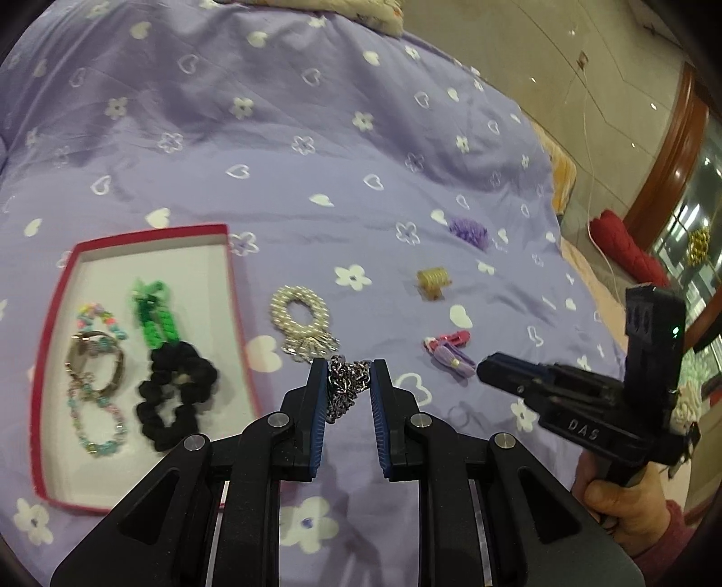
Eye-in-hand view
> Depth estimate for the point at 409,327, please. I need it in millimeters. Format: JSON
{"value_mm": 302}
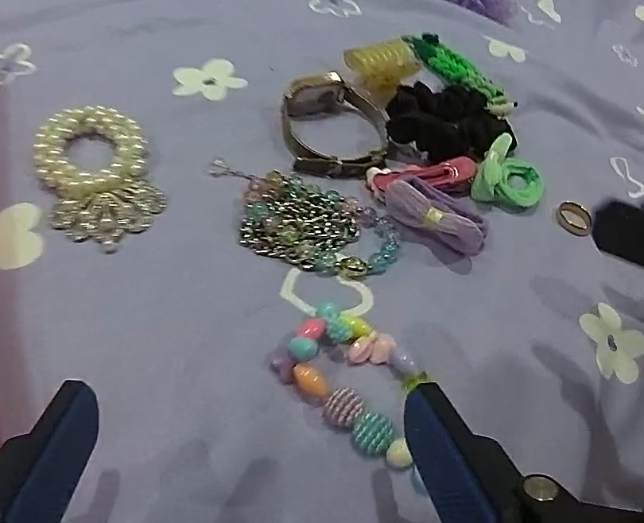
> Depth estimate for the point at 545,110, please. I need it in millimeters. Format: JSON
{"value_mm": 319}
